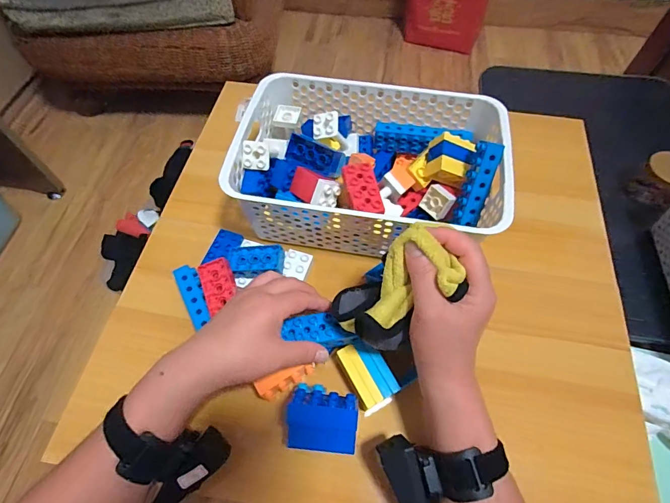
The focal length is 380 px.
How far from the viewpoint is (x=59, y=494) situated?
294mm

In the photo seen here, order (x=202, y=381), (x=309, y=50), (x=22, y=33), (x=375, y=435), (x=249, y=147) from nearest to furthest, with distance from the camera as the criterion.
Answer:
(x=202, y=381) < (x=375, y=435) < (x=249, y=147) < (x=22, y=33) < (x=309, y=50)

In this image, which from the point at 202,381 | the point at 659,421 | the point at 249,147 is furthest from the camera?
the point at 659,421

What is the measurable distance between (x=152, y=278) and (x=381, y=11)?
1.61m

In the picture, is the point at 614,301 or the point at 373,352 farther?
the point at 614,301

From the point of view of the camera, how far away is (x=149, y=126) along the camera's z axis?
4.299 feet

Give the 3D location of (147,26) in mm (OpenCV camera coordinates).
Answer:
(-499, -598, 1016)

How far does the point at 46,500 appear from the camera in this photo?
290mm

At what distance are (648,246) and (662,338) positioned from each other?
0.18 metres

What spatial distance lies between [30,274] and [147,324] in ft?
2.63

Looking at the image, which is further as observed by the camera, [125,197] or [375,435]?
[125,197]

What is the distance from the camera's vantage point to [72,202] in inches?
45.66

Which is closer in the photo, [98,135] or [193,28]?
[193,28]

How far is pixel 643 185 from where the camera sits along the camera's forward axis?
0.74 metres

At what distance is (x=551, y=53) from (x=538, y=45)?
72 millimetres

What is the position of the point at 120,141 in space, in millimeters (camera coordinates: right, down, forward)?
(-714, -365, 1270)

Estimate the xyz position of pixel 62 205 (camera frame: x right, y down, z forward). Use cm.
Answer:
(-82.2, -13.9, 114.9)

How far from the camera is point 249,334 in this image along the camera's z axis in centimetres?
33.4

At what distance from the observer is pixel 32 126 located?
1262 mm

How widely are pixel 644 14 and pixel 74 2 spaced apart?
1925 millimetres

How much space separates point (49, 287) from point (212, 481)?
2.923ft

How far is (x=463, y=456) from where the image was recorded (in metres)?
0.30

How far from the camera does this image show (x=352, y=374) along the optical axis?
38.8 cm
